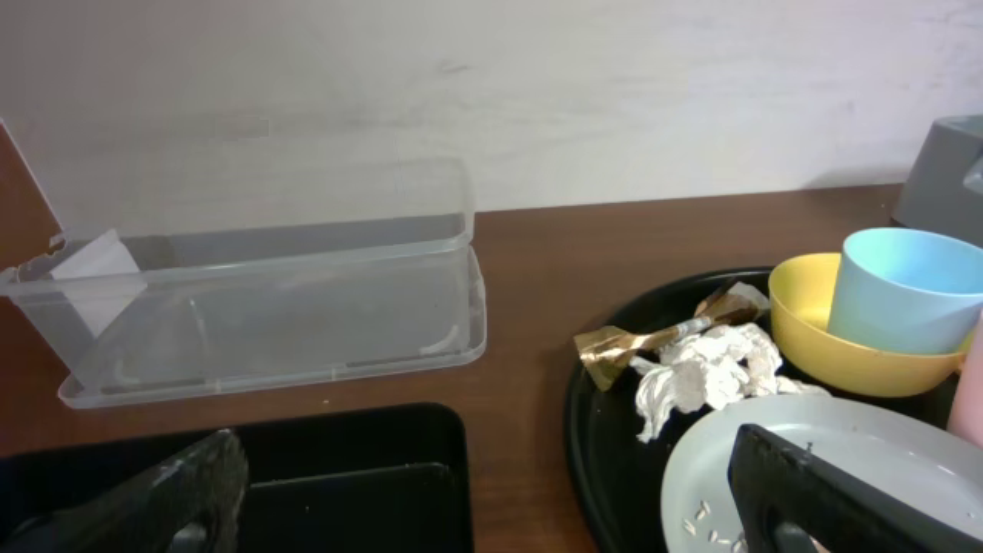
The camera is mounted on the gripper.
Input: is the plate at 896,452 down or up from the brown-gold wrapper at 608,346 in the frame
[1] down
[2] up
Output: [1]
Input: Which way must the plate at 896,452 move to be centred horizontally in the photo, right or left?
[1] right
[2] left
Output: [2]
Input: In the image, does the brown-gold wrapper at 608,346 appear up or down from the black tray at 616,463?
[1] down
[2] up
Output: [2]
